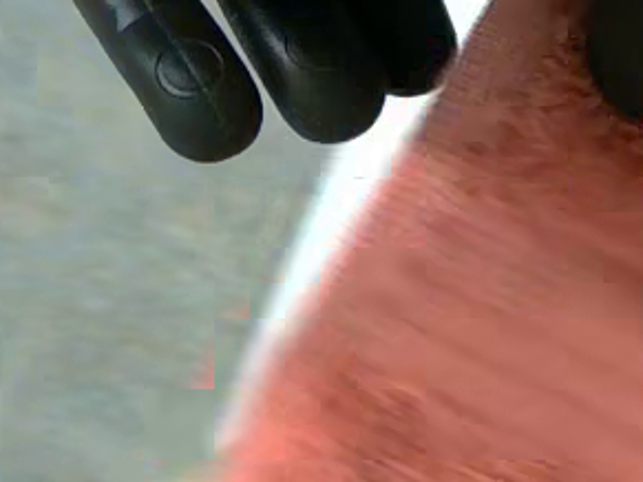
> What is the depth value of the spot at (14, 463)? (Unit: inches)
approximately 19.5 in
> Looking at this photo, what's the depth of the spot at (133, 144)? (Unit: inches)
approximately 18.4 in
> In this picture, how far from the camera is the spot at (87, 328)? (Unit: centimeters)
approximately 48.8 cm
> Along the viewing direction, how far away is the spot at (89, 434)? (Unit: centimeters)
approximately 50.4 cm
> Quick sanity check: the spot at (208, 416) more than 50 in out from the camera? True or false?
false
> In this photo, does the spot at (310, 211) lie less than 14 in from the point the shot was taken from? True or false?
false
